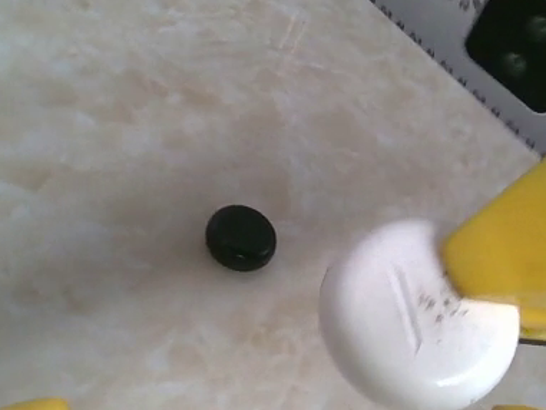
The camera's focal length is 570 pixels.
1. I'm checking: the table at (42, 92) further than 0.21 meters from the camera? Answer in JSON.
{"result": true}
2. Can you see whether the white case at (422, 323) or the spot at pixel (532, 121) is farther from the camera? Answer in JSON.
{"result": "spot at pixel (532, 121)"}
